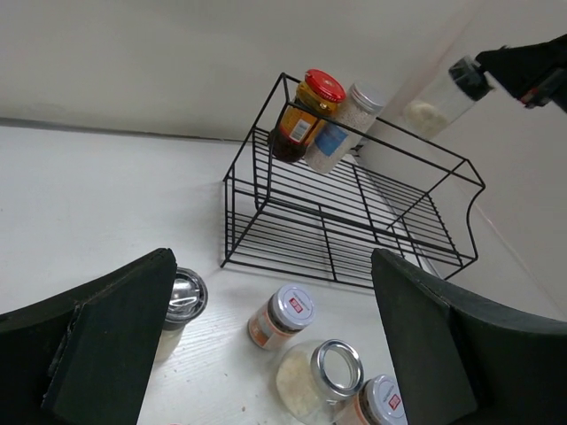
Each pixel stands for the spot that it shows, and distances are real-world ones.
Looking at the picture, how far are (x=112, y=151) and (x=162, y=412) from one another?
1.347 feet

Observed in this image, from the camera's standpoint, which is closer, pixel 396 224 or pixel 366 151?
pixel 396 224

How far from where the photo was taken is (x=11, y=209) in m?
0.439

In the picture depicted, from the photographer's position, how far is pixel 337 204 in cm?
81.0

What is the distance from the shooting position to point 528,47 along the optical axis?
408mm

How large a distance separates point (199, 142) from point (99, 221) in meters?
0.286

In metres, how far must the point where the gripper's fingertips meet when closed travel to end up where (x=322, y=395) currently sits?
0.341

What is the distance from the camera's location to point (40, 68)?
493 millimetres

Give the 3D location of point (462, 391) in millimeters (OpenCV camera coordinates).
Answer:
(38, 37, 73)

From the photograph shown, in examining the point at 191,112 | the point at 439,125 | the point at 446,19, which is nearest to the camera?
the point at 439,125

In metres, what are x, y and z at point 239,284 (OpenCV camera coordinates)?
(-0.072, 0.105, 0.543)

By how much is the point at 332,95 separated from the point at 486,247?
588mm

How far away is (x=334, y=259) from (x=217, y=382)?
0.332 metres

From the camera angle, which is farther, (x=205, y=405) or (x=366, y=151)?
(x=366, y=151)

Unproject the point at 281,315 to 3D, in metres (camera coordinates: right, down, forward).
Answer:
(-0.006, 0.125, 0.440)

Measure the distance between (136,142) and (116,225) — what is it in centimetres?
19.2

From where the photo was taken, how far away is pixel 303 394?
44.1 cm

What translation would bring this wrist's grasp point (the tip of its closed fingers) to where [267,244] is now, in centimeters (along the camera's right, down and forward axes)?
(-2.6, 3.3, 47.5)

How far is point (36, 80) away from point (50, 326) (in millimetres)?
580

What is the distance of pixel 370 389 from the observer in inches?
17.19

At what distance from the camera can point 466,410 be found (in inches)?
2.96

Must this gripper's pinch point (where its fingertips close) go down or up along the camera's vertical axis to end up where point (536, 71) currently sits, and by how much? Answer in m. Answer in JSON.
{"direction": "up", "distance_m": 0.188}

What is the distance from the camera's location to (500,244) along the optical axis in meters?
0.794

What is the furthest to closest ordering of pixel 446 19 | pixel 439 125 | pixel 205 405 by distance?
pixel 446 19, pixel 439 125, pixel 205 405

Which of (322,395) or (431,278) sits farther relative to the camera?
(322,395)

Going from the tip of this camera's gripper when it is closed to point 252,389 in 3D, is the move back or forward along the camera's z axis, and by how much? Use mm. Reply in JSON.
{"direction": "forward", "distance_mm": 303}

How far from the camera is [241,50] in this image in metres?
0.613
